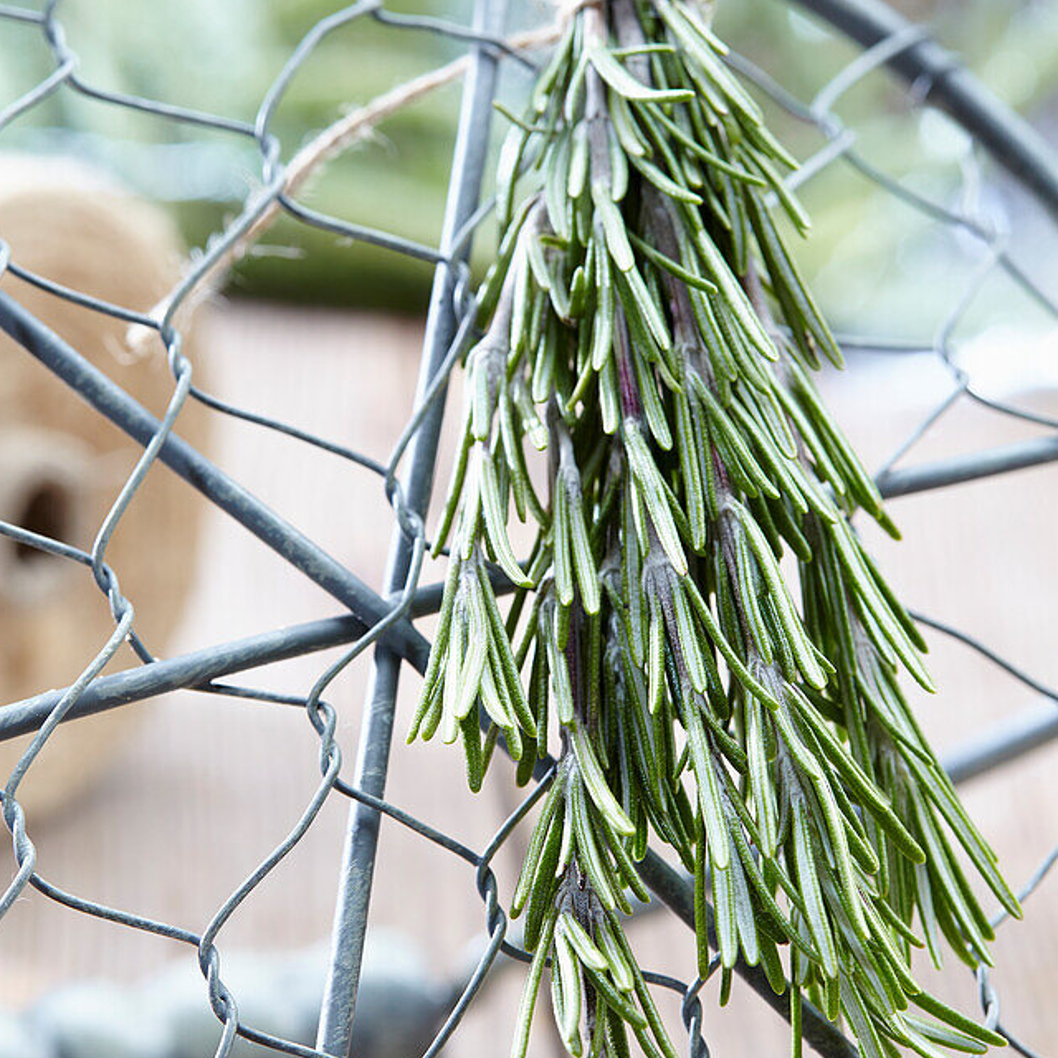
Depth reading at the spot at column 744, row 852? 21.0 cm.
Please report the distance between the lens and the hanging rosemary bunch seen at column 685, row 589. 21.6 cm.
What's the depth to the hole in twine spool seen at column 32, row 506? 36.9 cm.
Could you estimate how far the spot at column 60, row 948 is from the camera? 34.7 cm.
Is the spot at column 113, row 1055 further away from the camera than the spot at column 63, row 787? Return a boolean. False
Can you measure the hanging rosemary bunch seen at column 685, row 589 to the hole in twine spool seen at column 32, row 506? 17.4 cm.
